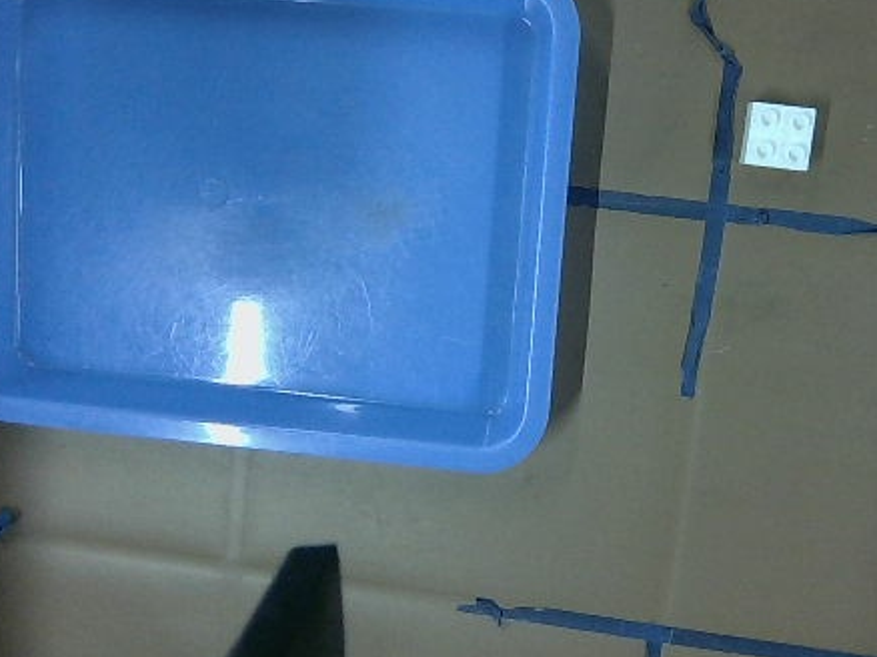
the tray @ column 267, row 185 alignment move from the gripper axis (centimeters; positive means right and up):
[-17.0, 4.8]
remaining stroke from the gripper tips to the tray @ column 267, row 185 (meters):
0.358
